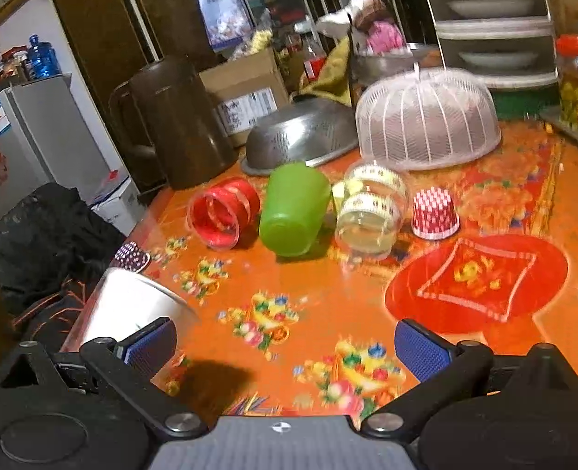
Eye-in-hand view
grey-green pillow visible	No.
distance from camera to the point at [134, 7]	94cm.
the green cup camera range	33cm.
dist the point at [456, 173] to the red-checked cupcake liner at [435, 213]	13cm.
